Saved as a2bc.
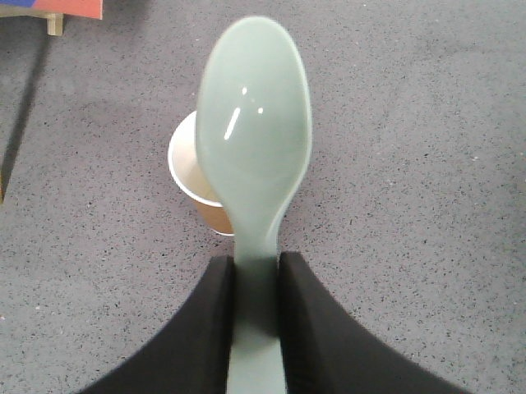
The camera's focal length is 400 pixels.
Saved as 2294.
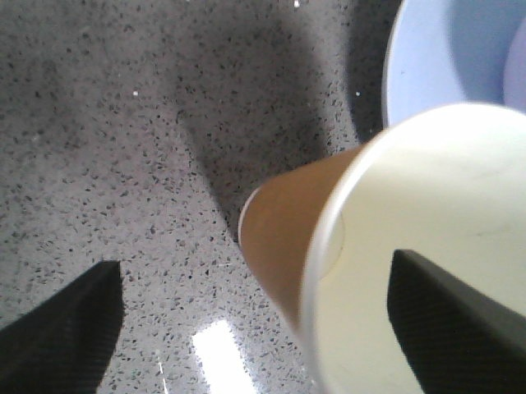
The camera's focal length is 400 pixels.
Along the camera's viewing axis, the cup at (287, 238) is 107 millimeters out.
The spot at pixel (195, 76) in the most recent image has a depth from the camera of 203 millimeters.
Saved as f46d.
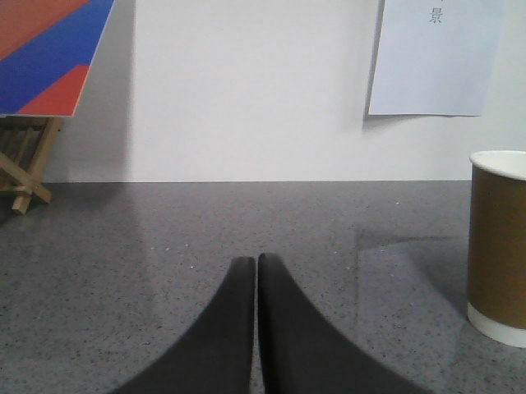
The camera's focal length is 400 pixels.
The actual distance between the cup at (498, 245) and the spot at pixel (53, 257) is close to 418 millimeters.
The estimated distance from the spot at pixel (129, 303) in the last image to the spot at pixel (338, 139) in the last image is 457 millimeters.
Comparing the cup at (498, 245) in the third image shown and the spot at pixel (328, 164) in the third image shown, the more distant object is the spot at pixel (328, 164) in the third image shown.
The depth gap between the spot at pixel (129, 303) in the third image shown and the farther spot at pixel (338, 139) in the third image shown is 339 millimeters.
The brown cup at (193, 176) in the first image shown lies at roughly 324 millimeters from the camera.
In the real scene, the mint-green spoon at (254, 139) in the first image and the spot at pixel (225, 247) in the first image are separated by 284 millimeters, point to point.
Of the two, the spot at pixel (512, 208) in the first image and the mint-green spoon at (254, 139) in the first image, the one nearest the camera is the mint-green spoon at (254, 139) in the first image.
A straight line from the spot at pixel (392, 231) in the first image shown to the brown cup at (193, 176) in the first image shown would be 221 millimeters long.
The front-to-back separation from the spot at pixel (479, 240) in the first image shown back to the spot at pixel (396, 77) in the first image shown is 89 millimeters.
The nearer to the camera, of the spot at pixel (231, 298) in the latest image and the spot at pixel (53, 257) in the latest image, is the spot at pixel (231, 298) in the latest image.
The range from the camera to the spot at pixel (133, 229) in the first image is 419 millimeters.
